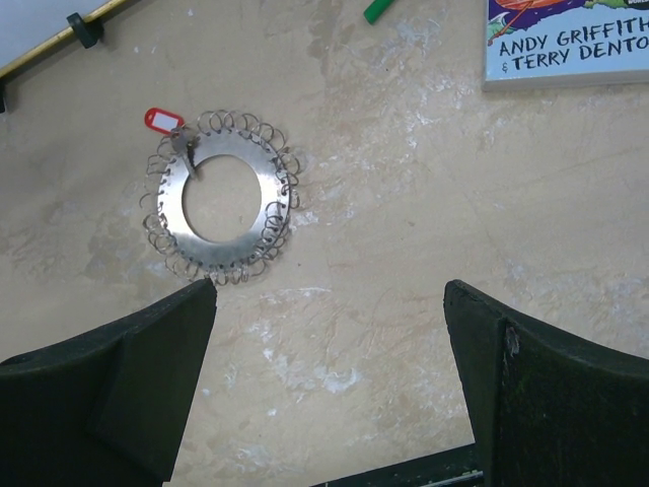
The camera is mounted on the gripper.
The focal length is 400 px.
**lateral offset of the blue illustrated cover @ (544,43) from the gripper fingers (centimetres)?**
From here, 16 cm to the right.

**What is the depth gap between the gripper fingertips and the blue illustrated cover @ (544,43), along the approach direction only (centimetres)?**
That'd be 23 cm.

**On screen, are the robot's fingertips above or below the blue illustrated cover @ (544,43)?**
In the image, the robot's fingertips are below the blue illustrated cover @ (544,43).

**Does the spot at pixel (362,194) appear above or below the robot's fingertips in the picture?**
In the picture, the spot at pixel (362,194) is above the robot's fingertips.

